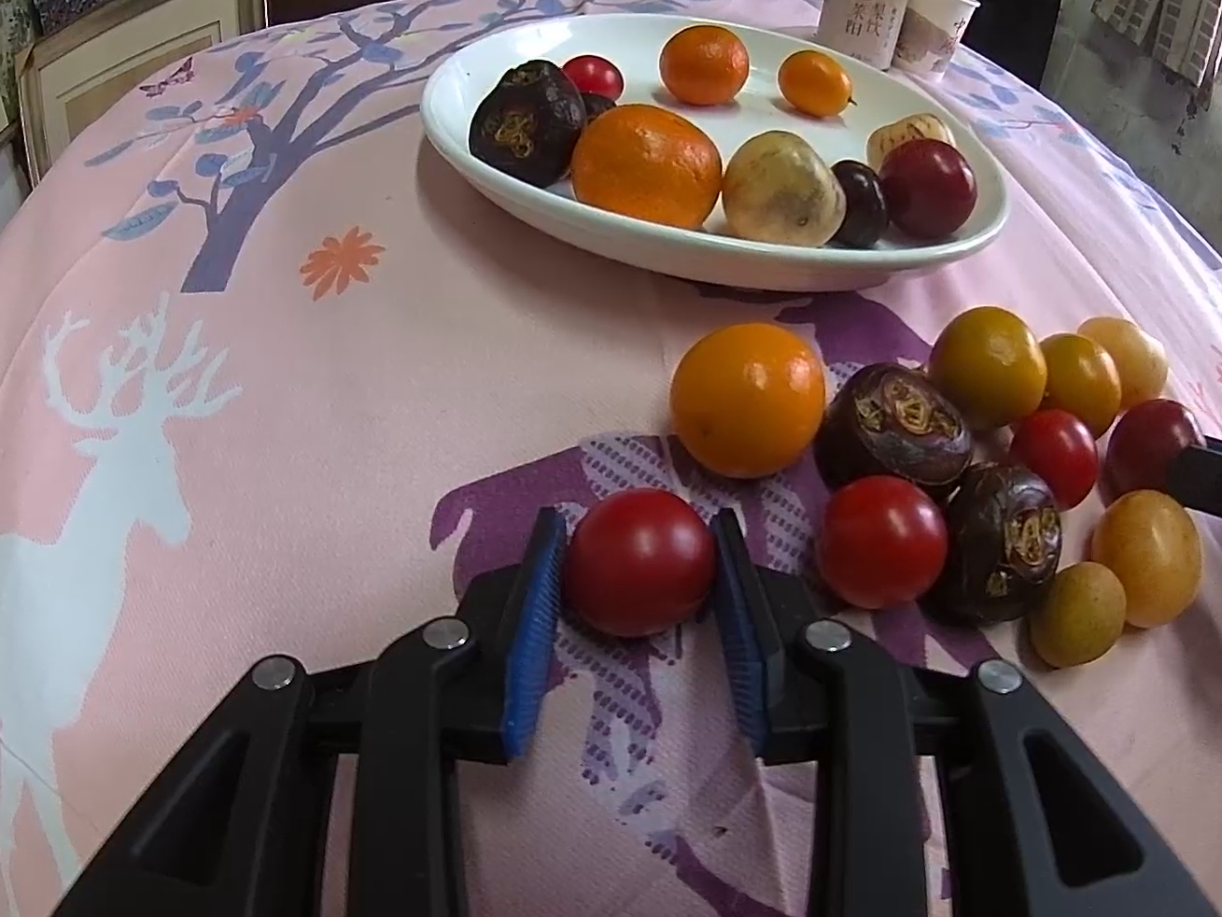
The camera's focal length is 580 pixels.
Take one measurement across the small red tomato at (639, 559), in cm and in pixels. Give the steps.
Actual size ≈ 3.1 cm
Endpoints: (639, 487), (639, 639)
Apparent size = 639 − 487 = 152 px
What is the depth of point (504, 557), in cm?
12.4
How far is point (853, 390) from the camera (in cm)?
13.9
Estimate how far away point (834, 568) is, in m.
0.113
